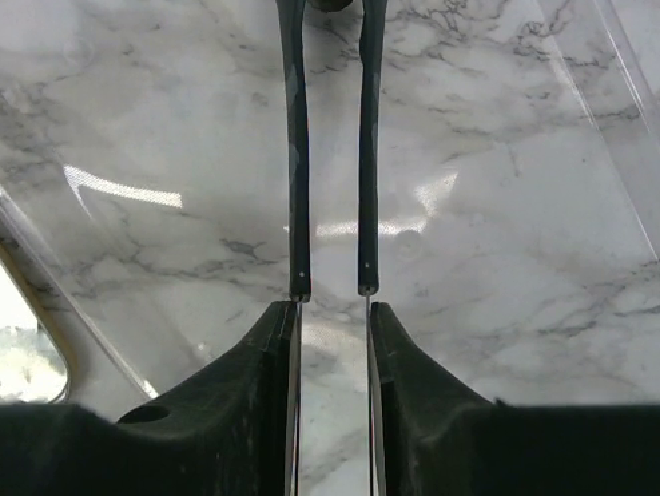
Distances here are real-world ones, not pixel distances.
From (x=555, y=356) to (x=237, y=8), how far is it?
0.688 ft

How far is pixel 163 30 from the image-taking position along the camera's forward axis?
205 millimetres

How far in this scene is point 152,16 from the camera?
0.204 m

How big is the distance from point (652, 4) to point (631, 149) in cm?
6.6

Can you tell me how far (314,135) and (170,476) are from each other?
181 millimetres

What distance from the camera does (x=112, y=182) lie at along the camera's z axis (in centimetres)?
21.0

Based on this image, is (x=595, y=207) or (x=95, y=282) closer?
(x=95, y=282)

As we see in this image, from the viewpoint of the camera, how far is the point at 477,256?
0.234 metres

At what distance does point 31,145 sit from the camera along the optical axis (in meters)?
0.204

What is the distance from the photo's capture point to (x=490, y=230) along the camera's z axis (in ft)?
0.766

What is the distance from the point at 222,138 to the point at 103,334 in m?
0.093

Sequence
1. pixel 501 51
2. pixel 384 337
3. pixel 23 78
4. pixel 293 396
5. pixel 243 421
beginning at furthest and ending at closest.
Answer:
pixel 501 51, pixel 23 78, pixel 293 396, pixel 384 337, pixel 243 421

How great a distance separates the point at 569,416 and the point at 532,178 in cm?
21.9

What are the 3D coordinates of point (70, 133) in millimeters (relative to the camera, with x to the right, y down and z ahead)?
(-100, -44, 206)

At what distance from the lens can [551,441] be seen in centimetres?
3.1

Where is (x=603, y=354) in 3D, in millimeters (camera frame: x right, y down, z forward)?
(134, 53, 250)

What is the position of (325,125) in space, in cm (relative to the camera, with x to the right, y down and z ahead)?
(-0.2, -5.1, 21.8)

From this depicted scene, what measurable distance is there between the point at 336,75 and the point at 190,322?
119mm

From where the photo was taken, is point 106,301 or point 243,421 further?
point 106,301

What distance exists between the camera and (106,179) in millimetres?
210

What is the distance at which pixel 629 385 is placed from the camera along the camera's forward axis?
0.254 metres

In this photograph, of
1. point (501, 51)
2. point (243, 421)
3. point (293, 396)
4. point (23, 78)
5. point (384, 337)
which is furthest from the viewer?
point (501, 51)
